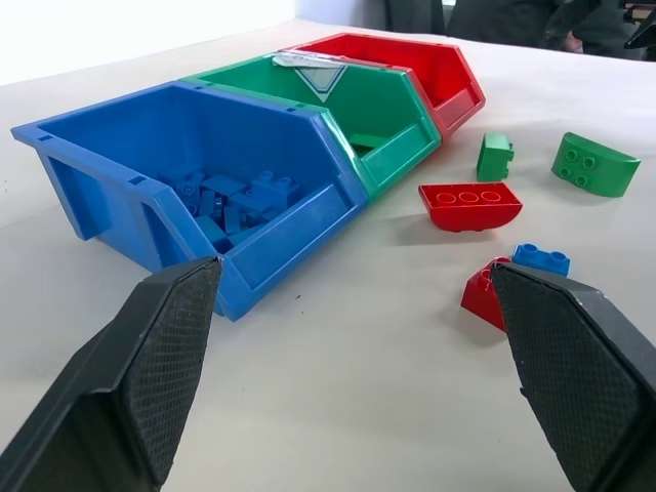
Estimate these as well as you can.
The red block at pixel x=469, y=205 is how far from the green block at pixel x=600, y=169?
[1] 12.6 centimeters [2] 22.4 centimeters
=> [1] 12.6 centimeters
The length of the red block at pixel x=469, y=205 is what?
[1] 3.1 centimeters [2] 12.6 centimeters [3] 25.1 centimeters [4] 6.3 centimeters
=> [4] 6.3 centimeters
Quick one: the small blue block at pixel x=555, y=261 or the green block at pixel x=600, y=169, which is farther out from the camera?
[1] the green block [2] the small blue block
=> [1] the green block
Quick check: width of the green block at pixel x=600, y=169?
[1] 7.4 centimeters [2] 3.7 centimeters
=> [2] 3.7 centimeters
Say the depth of the red block at pixel x=469, y=205.
[1] 54.8 centimeters [2] 27.4 centimeters [3] 13.7 centimeters [4] 6.9 centimeters
=> [2] 27.4 centimeters
